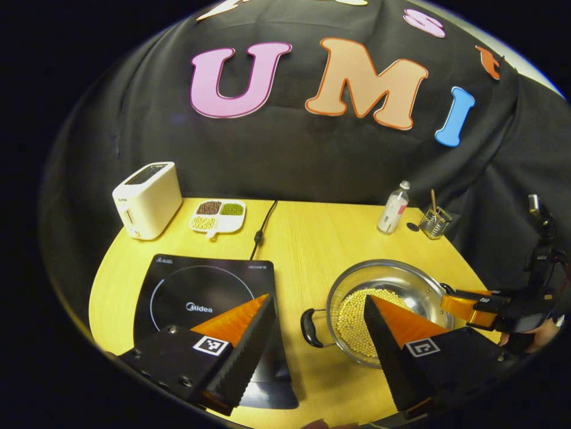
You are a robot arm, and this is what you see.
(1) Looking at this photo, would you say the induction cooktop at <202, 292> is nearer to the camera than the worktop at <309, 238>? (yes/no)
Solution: Yes
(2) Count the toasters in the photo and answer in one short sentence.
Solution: There is one toaster.
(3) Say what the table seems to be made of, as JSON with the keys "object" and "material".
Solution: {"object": "table", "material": "wood or wood-effect laminate"}
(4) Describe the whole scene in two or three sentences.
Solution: A light wooden table holds a white toaster, a divided tray of beans or grains, a black Midea cooktop, a bottle and a round pot or bowl with pale yellow pieces in it. Gripper fingers with orange parts reach in from the bottom, and another gripper is at the right. Behind the table hangs a dark cloth decorated with large colourful letters.
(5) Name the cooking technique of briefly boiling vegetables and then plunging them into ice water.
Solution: Blanching
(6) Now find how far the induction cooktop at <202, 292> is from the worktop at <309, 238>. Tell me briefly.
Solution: Somewhere around 0.313 m.
